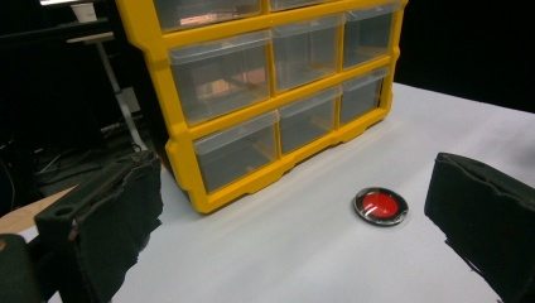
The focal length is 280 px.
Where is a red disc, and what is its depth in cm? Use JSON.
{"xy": [380, 205], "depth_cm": 32.9}
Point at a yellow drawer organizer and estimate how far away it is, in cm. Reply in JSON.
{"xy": [271, 77], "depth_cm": 33.0}
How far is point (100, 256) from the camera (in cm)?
6.2
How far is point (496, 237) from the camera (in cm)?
6.9
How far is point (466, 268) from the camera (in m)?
0.26
